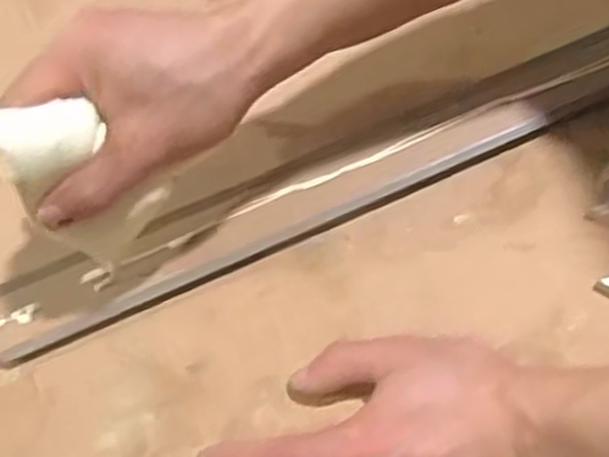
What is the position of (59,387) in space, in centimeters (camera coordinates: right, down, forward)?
(-12.7, 8.3, 44.3)

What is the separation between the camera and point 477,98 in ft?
1.532

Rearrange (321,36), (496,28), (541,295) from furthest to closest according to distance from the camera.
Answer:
(496,28) → (541,295) → (321,36)

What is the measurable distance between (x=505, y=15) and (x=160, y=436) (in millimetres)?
324

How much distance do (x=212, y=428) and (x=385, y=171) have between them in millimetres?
168

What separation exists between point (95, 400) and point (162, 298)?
6.1cm

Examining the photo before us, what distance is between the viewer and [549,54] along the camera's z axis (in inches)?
18.43

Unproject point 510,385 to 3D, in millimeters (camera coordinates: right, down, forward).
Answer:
(94, 72, 358)

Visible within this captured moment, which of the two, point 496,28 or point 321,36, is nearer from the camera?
point 321,36

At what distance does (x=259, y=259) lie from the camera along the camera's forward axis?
0.453 meters

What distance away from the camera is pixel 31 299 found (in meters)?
0.456

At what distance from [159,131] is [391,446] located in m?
0.182

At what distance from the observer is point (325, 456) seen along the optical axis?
1.245 ft

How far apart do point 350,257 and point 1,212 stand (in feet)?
0.693

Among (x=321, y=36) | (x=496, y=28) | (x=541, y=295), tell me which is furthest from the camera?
(x=496, y=28)

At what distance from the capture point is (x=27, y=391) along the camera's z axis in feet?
1.460

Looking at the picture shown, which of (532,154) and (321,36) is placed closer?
(321,36)

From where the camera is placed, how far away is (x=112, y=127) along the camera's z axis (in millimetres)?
371

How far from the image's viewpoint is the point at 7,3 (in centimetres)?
56.4

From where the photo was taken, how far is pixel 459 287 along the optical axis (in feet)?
1.425

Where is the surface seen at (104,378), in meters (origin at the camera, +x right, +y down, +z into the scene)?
(-0.104, 0.078, 0.442)

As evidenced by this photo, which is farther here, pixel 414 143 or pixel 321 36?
pixel 414 143

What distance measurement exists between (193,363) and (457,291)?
147 millimetres
